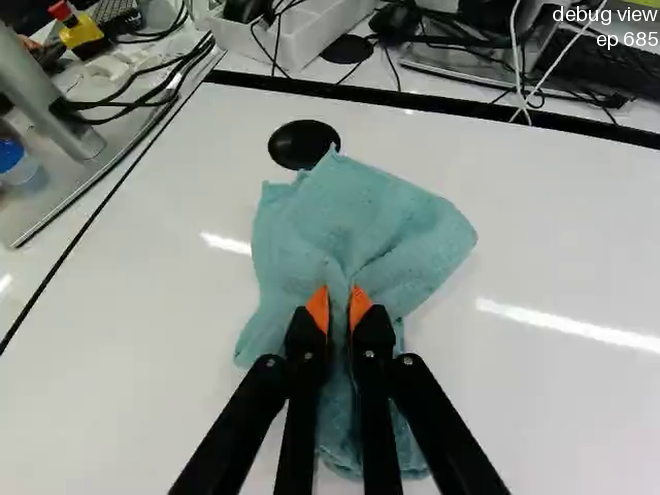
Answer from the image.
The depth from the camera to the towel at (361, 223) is 9 inches.
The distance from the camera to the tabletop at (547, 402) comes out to 7 inches.
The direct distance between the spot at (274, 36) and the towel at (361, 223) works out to 12 inches.
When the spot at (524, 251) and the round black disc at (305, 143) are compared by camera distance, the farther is the round black disc at (305, 143).
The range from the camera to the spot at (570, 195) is 10 inches.
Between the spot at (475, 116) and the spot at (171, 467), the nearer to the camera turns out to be the spot at (171, 467).
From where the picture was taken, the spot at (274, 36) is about 13 inches away.
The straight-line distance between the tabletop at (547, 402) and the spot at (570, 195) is 9 inches.
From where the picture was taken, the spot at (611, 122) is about 12 inches away.
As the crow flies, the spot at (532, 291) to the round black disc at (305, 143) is 11 inches.
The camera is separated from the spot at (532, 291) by 9 inches.
